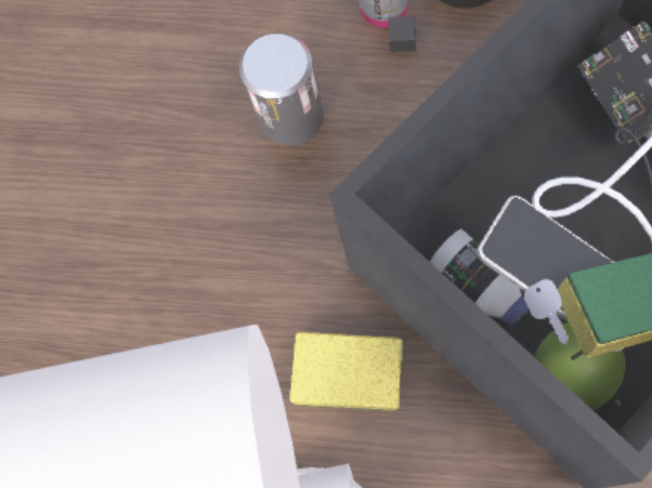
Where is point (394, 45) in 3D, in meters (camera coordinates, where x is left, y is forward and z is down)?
(-0.070, 0.976, -0.203)

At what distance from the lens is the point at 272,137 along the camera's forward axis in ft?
3.149

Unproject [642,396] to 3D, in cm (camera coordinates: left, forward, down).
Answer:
(-29.0, 87.2, 14.0)

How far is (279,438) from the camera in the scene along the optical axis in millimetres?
334

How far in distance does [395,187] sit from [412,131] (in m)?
0.078

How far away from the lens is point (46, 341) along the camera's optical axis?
3.086ft

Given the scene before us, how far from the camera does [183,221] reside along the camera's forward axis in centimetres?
96.2

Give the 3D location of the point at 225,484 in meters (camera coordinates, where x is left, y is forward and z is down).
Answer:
(0.028, 0.274, 0.067)

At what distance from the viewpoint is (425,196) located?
90.2 centimetres

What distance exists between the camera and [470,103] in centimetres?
78.6

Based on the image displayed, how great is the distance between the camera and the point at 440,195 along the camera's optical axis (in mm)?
942

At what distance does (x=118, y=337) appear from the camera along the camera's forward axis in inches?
36.83

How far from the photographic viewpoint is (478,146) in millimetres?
922
